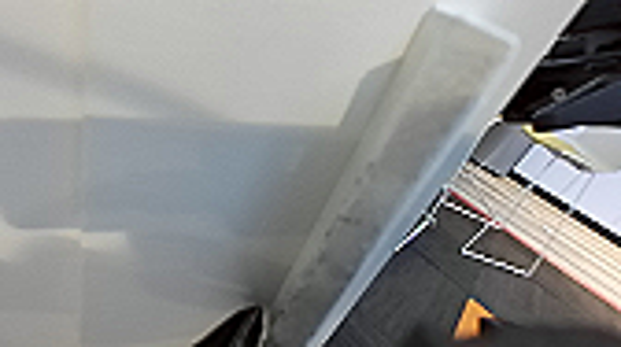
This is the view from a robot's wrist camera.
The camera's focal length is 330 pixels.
The camera sees the surface at (467,256) at a depth of 193 centimetres.
Along the camera's viewing axis, the surface at (426,227) is 203 centimetres out.
Ranking the surface at (482,293) and the surface at (471,201) by depth, the farther comes out as the surface at (471,201).
In this photo, of the surface at (426,286) and the surface at (600,282), the one closer to the camera is the surface at (426,286).
The surface at (426,286) and the surface at (471,201) sit about 112 centimetres from each other.
